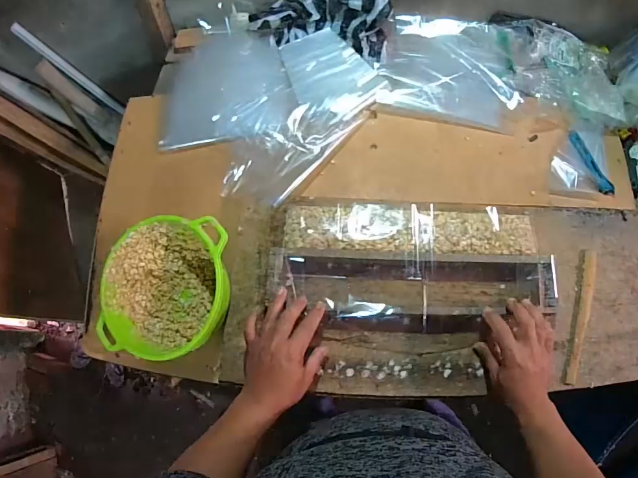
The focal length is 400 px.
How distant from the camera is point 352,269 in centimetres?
58.9

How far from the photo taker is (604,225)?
0.557 meters

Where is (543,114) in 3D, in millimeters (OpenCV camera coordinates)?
(420, -232, 640)

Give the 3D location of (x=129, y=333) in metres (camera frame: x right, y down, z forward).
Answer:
(-0.290, 0.146, 0.551)

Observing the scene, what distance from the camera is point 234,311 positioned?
59.5cm

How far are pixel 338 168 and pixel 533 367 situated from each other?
0.431 m

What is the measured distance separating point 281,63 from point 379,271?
1.461ft

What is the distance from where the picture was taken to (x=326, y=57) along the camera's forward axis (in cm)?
71.3

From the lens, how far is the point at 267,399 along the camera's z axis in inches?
17.29

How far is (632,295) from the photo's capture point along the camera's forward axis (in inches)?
20.58

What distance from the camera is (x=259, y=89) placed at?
27.85 inches

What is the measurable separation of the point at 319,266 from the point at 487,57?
517 millimetres

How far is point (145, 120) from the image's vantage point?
2.399ft

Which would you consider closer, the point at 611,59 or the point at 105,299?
the point at 105,299

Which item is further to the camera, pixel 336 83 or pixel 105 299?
pixel 336 83

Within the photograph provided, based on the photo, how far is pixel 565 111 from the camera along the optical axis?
635 millimetres

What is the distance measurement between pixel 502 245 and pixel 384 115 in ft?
1.009

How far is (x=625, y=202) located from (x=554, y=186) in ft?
0.540

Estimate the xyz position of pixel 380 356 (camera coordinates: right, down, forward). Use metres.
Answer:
(0.086, 0.169, 0.555)

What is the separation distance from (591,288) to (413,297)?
30.3cm
